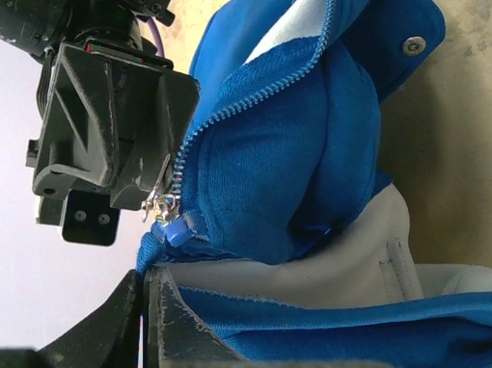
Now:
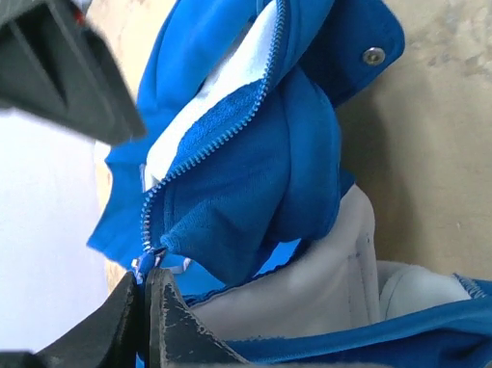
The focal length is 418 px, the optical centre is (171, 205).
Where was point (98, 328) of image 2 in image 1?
on the gripper
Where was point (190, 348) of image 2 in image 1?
on the gripper
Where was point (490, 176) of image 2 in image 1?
out of view
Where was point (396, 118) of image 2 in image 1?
[439, 114]
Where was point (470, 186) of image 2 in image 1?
out of view
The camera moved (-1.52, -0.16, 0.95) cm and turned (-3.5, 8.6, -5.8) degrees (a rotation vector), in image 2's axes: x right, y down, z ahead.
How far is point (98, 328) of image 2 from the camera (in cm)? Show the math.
In image 1: it moves with the camera, so can't triangulate
Depth ≈ 9.1 cm
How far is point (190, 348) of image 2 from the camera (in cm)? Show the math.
In image 1: it moves with the camera, so can't triangulate
Depth ≈ 8.1 cm
